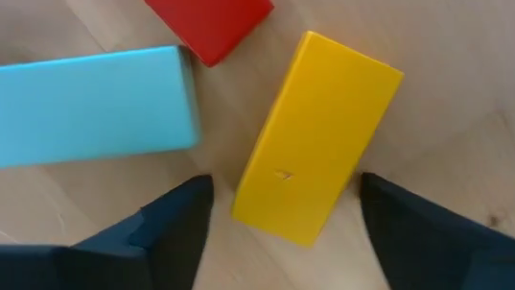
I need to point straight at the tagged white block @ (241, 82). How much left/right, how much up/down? Tagged white block not visible.
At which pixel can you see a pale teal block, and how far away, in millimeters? (59, 108), 95 mm
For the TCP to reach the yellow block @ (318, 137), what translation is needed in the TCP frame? 9 mm right / 23 mm up / 8 mm back.
